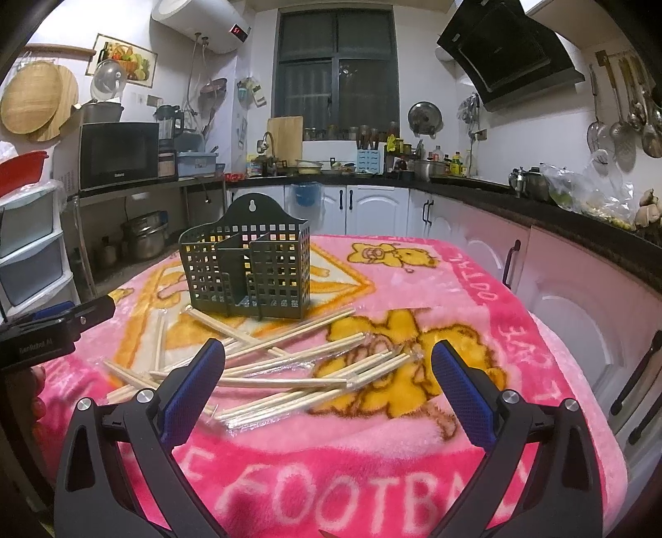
[request] Compare the depth of the surface at (317, 412) and the surface at (286, 322). Which is farther?
A. the surface at (286, 322) B. the surface at (317, 412)
[reply] A
[request] whether the surface at (300, 322) is farther from the viewer than the surface at (123, 198)
A. No B. Yes
[reply] A
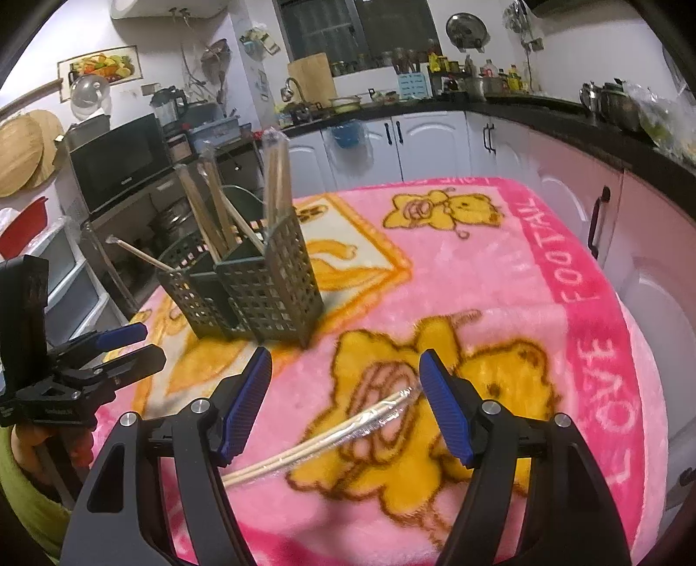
[request] Compare the depth of the surface at (169, 206) and the surface at (259, 176). Which is farther?
A. the surface at (259, 176) B. the surface at (169, 206)
[reply] A
[request] whether the surface at (538, 410) is farther from the viewer than the surface at (510, 277)
A. Yes B. No
[reply] B
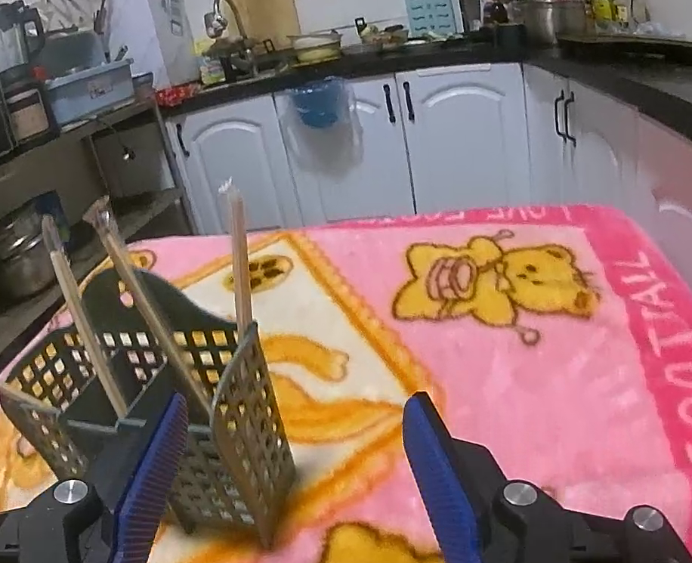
[request] Compare the depth of the surface at (359, 193) and the surface at (271, 290). Which is farther?
A. the surface at (359, 193) B. the surface at (271, 290)
[reply] A
[request] whether the surface at (16, 335) is farther from the viewer than the surface at (384, 69)
A. Yes B. No
[reply] B
